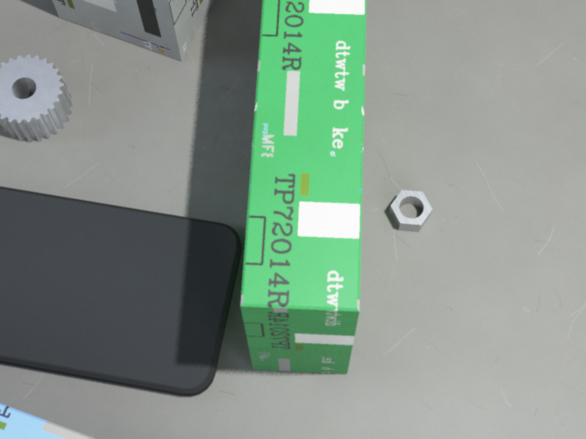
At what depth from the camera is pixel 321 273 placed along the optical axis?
12.45 inches

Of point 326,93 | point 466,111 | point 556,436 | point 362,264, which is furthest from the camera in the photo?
point 466,111

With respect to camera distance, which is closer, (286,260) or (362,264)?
(286,260)

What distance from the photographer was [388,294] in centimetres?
40.9

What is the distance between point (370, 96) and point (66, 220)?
0.152 m

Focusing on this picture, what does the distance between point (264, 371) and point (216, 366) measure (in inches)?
0.79

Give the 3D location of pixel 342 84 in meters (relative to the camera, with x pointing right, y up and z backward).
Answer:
(0.018, 0.049, -0.344)

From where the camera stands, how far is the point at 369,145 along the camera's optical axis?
1.433 feet

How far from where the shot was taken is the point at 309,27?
353 mm

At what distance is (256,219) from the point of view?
1.062 ft

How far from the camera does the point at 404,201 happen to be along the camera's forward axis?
0.422 m

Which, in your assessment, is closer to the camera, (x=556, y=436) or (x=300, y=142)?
(x=300, y=142)

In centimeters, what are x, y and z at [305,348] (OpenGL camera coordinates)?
(0.5, -4.9, -36.0)

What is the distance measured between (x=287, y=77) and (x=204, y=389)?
5.31 inches

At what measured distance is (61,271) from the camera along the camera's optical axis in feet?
1.331

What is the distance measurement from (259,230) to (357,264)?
0.035 m

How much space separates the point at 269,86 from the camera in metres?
0.344

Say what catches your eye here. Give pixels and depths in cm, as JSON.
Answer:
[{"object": "nut", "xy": [413, 200], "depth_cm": 42.1}, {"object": "gear", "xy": [32, 99], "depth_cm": 42.6}]
